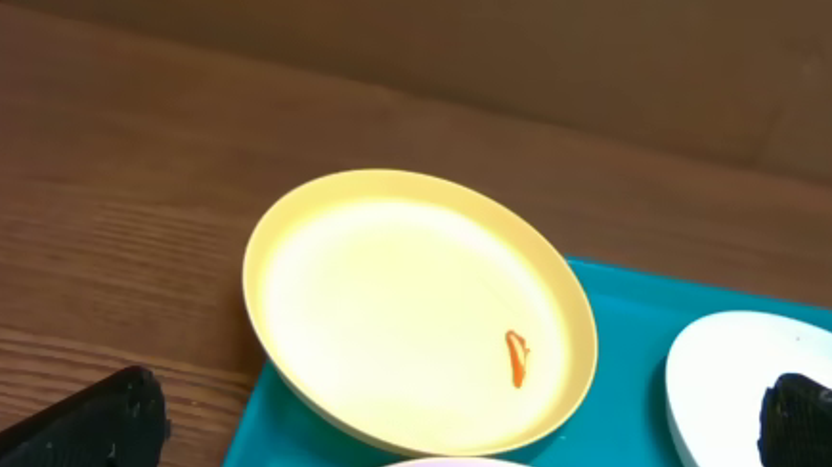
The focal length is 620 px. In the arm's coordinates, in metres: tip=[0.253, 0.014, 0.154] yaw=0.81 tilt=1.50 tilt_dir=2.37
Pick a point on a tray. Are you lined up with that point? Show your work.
Tray: pixel (293, 456)
Going straight down, the gripper lands: below the image
Gap right in the image ≈ -0.033 m
Gap up in the image ≈ 0.100 m
Image right, in the arm's axes = (cos(yaw), sin(yaw)) = (cos(0.81), sin(0.81)) = (0.689, 0.724)
Image up, in the arm's axes = (-sin(yaw), cos(yaw)) = (-0.724, 0.689)
Move = gap right × image right + gap up × image up = -0.033 × (0.689, 0.724) + 0.100 × (-0.724, 0.689) = (-0.095, 0.045) m
Goal = tip + move = (0.253, 0.014) + (-0.095, 0.045) = (0.158, 0.059) m
Length of the move = √((-0.095)² + 0.045²) = 0.105 m
Lined up (within 0.02 m)? 0.105 ≥ 0.02, so no
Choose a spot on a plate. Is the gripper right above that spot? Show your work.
Plate: pixel (419, 312)
Going straight down, the gripper lands: below the image
Gap right in the image ≈ 0.012 m
Gap up in the image ≈ 0.189 m
Image right, in the arm's axes = (cos(yaw), sin(yaw)) = (cos(0.81), sin(0.81)) = (0.689, 0.724)
Image up, in the arm's axes = (-sin(yaw), cos(yaw)) = (-0.724, 0.689)
Move = gap right × image right + gap up × image up = 0.012 × (0.689, 0.724) + 0.189 × (-0.724, 0.689) = (-0.129, 0.139) m
Goal = tip + move = (0.253, 0.014) + (-0.129, 0.139) = (0.124, 0.153) m
Length of the move = √((-0.129)² + 0.139²) = 0.190 m
Lined up (within 0.02 m)? 0.190 ≥ 0.02, so no
